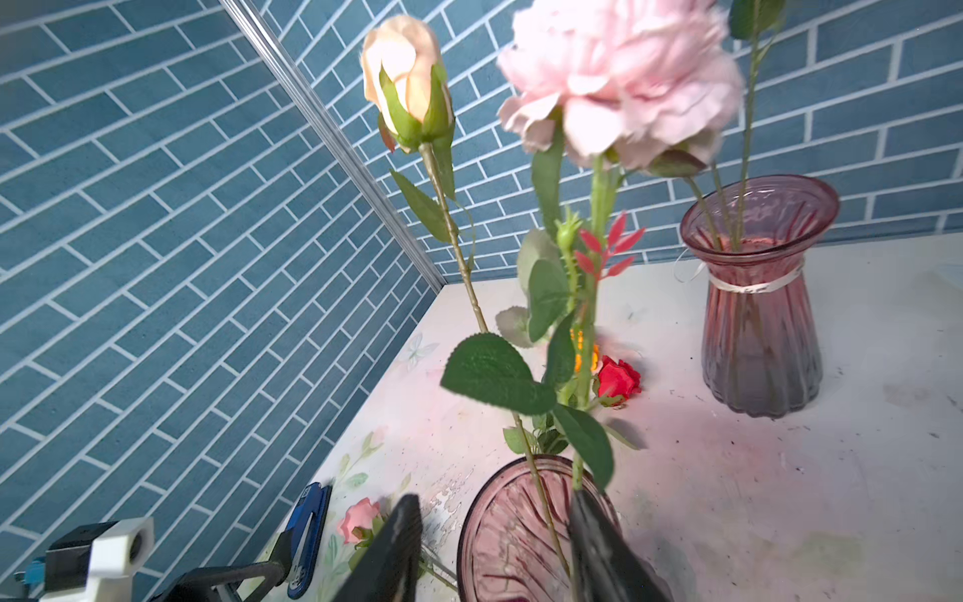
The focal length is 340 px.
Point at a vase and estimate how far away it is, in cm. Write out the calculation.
Location: (760, 345)
Endpoints: (740, 412), (763, 177)
Apparent span = sqrt((763 - 740)^2 + (412 - 177)^2) = 236 px
Real span: about 22.5 cm
Depth = focal length * real span / apparent span = 340 * 22.5 / 236 = 32.4 cm
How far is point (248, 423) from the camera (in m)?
0.637
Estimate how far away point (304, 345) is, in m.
0.717
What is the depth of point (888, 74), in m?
0.356
